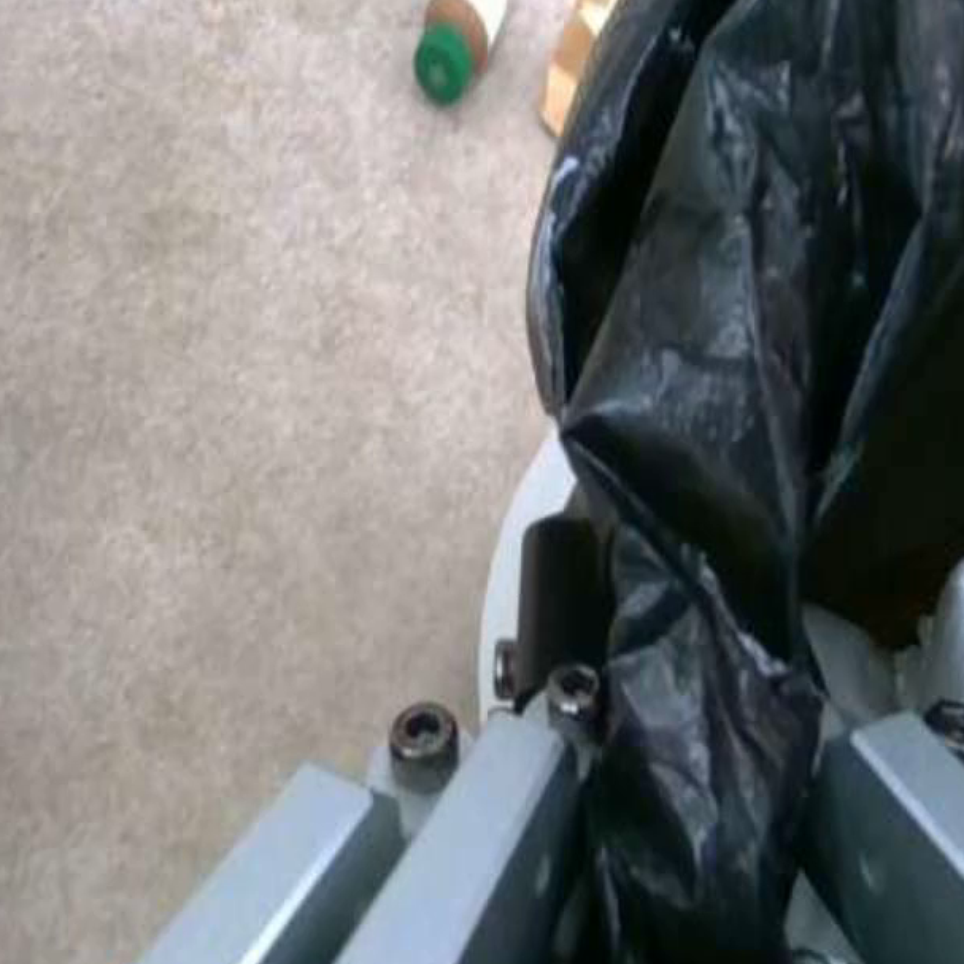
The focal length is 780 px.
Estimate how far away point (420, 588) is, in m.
0.458
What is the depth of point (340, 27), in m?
0.570
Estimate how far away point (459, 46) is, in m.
0.557
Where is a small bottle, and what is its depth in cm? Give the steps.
Position in the image: (466, 10)
Edges: (426, 9), (498, 33)
Size in pixels = sqrt((498 - 426)^2 + (33 - 9)^2) = 76 px
True size ≈ 5.4 cm
Depth = focal length * true size / size in pixels = 780 * 5.4 / 76 = 55.4 cm
